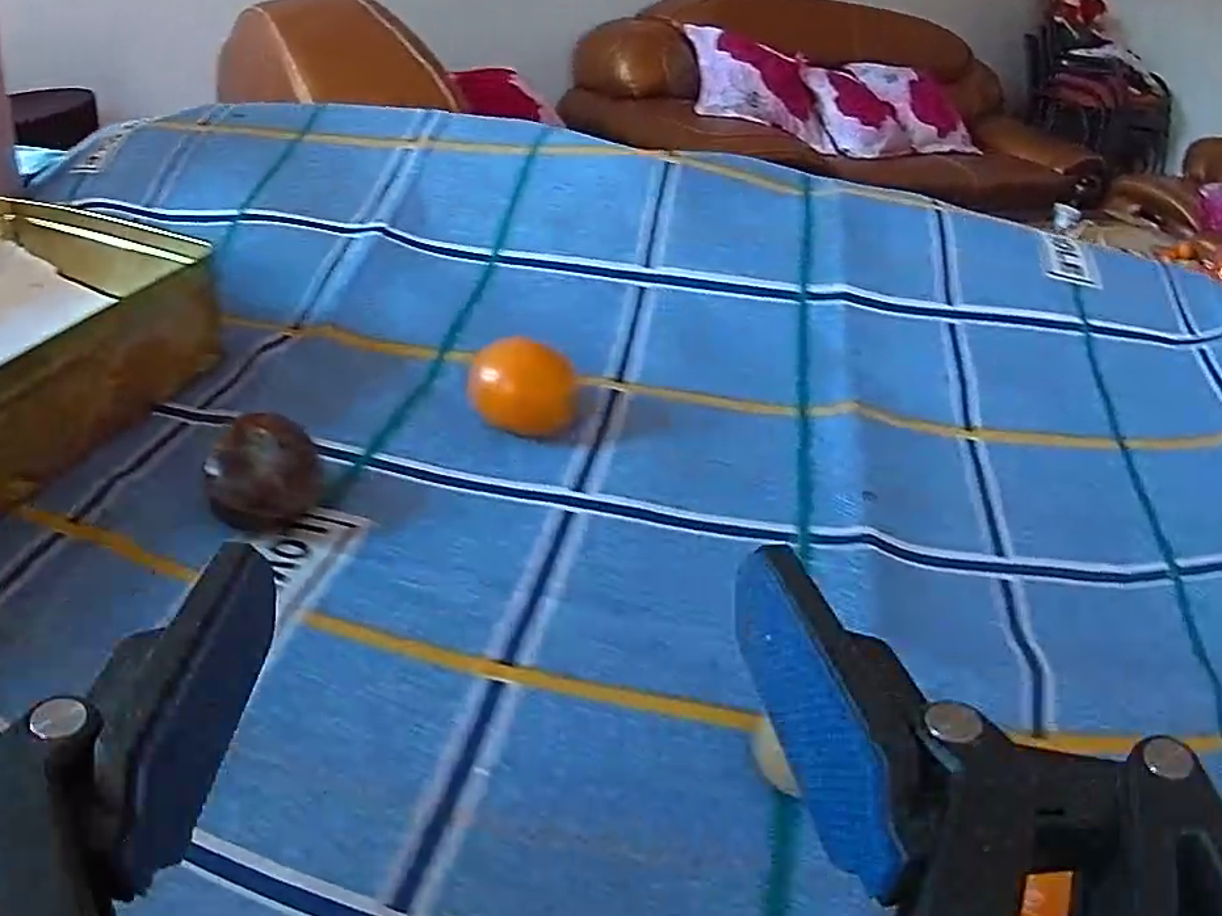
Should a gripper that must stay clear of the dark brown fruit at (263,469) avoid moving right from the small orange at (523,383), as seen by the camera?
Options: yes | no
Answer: no
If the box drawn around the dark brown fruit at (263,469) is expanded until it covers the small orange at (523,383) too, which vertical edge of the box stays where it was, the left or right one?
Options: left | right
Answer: left
